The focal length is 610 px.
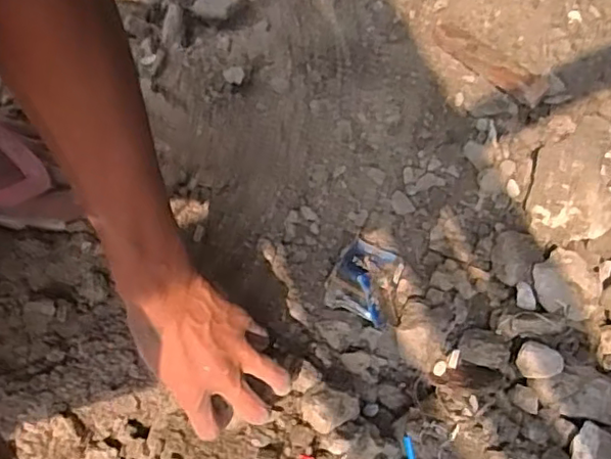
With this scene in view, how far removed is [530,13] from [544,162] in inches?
11.37

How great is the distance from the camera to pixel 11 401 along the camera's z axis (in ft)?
1.685

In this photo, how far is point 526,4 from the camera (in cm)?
86.1

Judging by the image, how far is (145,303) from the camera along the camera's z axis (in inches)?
17.33

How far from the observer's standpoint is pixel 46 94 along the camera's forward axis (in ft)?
1.069

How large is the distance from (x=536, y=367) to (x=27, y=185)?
1.627 ft

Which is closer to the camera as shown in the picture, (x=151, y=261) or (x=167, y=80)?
(x=151, y=261)

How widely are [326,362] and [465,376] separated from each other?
0.464ft

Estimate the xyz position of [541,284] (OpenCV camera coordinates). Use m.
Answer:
(0.246, 0.059, 0.622)

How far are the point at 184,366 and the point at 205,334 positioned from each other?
2.8 centimetres

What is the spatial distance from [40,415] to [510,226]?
1.647 feet

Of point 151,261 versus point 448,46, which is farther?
point 448,46

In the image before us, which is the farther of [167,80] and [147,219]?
[167,80]

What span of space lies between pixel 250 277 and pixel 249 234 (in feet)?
0.159

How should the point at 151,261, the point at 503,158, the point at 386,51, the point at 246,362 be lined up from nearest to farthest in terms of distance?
the point at 151,261
the point at 246,362
the point at 503,158
the point at 386,51

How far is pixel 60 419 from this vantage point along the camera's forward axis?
508mm

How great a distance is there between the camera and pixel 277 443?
1.739 ft

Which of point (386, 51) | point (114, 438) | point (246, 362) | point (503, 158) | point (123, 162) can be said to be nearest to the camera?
point (123, 162)

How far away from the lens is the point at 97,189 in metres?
0.371

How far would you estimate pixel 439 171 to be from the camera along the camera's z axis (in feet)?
2.446

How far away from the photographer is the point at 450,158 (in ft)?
2.459

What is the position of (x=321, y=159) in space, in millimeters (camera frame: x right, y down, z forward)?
(19, -75, 705)

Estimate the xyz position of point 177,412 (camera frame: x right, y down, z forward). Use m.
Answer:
(-0.110, 0.159, 0.519)
